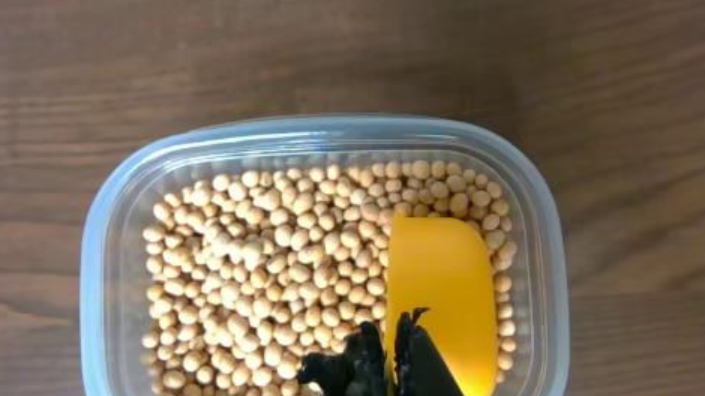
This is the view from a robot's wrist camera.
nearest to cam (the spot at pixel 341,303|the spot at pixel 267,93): The spot at pixel 341,303
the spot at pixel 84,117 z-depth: 24.7 centimetres
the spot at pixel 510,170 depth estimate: 15.7 centimetres
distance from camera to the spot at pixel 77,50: 24.9 centimetres
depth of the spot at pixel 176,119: 24.3 centimetres
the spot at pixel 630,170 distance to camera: 22.3 centimetres
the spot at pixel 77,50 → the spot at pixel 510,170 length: 22.1 centimetres
